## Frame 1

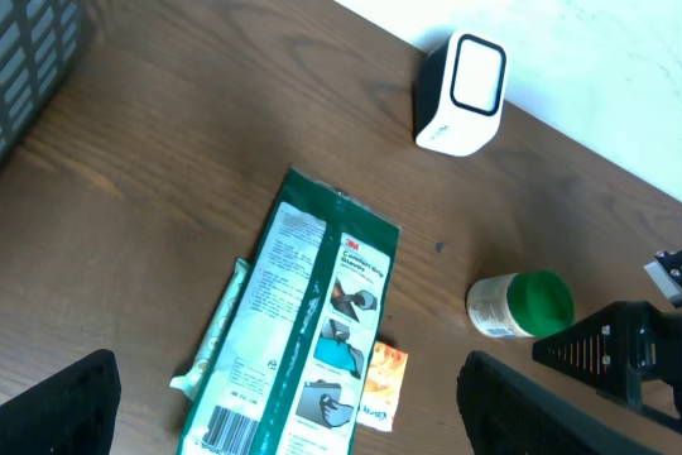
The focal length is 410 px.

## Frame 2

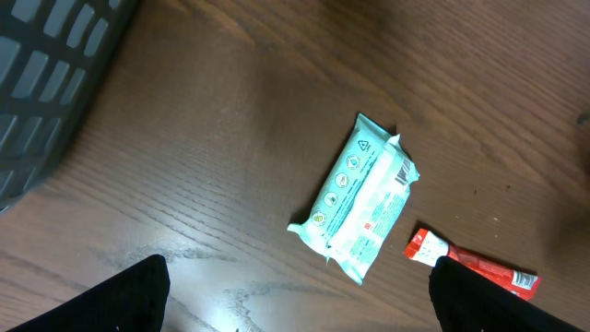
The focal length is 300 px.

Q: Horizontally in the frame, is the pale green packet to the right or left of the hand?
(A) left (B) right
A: (B) right
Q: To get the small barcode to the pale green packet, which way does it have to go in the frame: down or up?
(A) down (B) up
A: (B) up
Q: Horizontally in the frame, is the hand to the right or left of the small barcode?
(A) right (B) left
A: (B) left
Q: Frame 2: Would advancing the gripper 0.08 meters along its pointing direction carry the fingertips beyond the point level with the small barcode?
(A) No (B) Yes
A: (A) No
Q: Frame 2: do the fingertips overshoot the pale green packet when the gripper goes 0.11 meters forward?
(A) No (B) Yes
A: (A) No
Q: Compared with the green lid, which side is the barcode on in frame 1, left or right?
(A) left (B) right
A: (A) left
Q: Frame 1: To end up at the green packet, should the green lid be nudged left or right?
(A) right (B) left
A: (B) left
